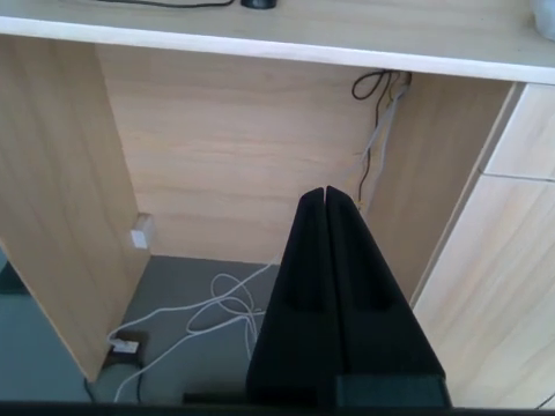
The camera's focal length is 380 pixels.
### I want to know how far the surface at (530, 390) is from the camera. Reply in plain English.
In camera coordinates, the surface at (530, 390) has a depth of 99.6 centimetres.

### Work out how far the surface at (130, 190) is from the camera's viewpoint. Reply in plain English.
The scene depth at the surface at (130, 190) is 122.0 centimetres.

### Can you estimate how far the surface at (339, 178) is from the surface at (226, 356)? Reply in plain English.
As the crow flies, the surface at (226, 356) to the surface at (339, 178) is 67.5 centimetres.

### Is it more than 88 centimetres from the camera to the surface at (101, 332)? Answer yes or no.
yes

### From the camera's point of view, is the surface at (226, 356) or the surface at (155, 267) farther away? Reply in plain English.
Between the surface at (155, 267) and the surface at (226, 356), the more distant from the lens is the surface at (155, 267).

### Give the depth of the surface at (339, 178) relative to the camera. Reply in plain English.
The surface at (339, 178) lies at roughly 118.0 centimetres from the camera.

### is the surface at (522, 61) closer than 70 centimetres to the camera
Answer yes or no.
yes

